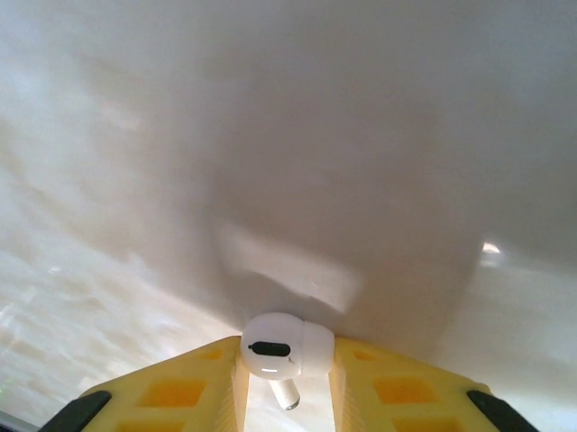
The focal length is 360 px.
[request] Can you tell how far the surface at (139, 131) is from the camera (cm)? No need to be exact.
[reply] Around 7 cm.
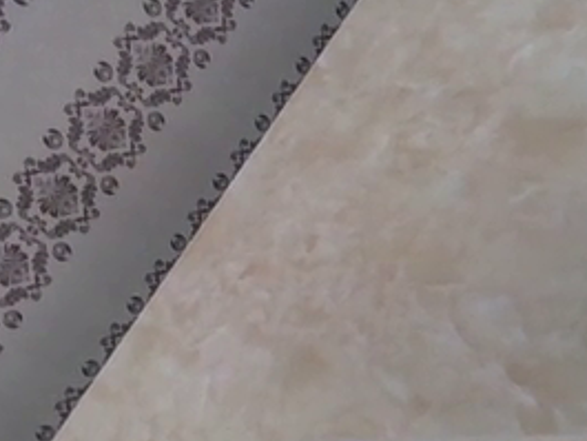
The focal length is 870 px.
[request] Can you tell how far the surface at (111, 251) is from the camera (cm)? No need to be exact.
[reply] Around 66 cm.
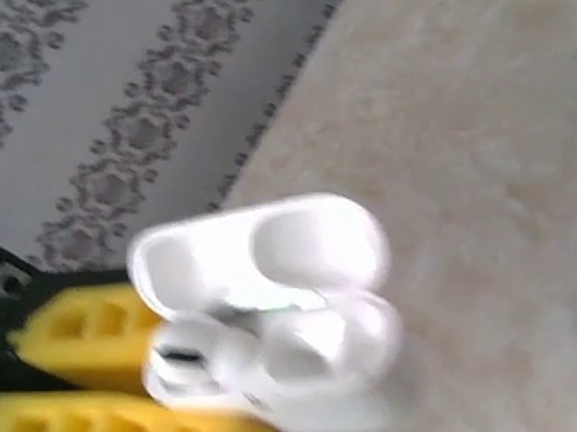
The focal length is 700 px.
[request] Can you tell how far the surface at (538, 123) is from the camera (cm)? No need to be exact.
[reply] Around 46 cm.
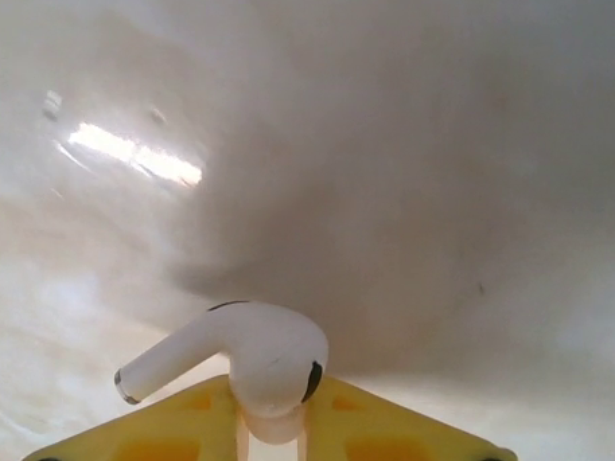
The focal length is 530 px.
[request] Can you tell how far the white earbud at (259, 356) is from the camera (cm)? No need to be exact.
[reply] Around 8 cm.
